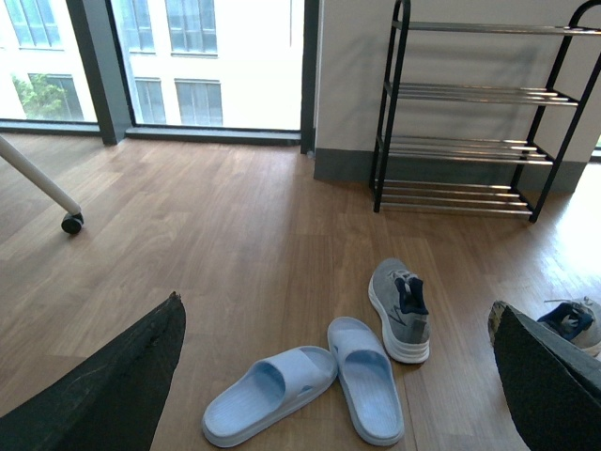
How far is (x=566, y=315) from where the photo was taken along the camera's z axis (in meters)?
0.643

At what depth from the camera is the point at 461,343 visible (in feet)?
2.353

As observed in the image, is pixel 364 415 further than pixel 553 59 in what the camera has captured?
No

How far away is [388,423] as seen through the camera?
57.5 centimetres

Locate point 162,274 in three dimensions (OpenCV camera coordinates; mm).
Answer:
(-321, 105, 873)

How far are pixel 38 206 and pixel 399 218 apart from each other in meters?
1.127

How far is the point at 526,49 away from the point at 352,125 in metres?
0.530

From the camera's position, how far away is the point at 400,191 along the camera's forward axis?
4.114 feet

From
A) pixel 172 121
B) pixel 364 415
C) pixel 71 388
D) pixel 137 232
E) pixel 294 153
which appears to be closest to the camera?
pixel 71 388

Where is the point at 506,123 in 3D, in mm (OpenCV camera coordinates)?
(664, -342, 1198)

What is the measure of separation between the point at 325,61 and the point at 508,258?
0.765 m

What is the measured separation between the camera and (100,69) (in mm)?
1587

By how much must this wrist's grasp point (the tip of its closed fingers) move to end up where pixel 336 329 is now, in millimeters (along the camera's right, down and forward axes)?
(59, 165, 602)

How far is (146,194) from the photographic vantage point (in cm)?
124.6

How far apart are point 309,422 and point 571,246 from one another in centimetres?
84.8

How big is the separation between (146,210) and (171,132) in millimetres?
748

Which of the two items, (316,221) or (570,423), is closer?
(570,423)

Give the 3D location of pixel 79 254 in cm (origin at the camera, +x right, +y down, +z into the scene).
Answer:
(-56.4, 6.2, 94.8)

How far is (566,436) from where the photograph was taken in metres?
0.073

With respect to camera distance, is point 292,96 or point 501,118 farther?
point 292,96

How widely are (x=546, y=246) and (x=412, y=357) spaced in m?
0.571

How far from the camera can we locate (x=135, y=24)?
68.29 inches

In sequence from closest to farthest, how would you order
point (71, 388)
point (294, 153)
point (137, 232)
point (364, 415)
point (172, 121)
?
1. point (71, 388)
2. point (364, 415)
3. point (137, 232)
4. point (294, 153)
5. point (172, 121)

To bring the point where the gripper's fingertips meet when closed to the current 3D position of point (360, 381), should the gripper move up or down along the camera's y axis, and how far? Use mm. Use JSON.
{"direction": "down", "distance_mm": 234}

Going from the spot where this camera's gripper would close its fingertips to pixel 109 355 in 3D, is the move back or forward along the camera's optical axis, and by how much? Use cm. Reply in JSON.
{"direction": "back", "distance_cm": 2.7}

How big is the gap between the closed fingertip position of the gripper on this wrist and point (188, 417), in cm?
60.1

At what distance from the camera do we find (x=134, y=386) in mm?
76
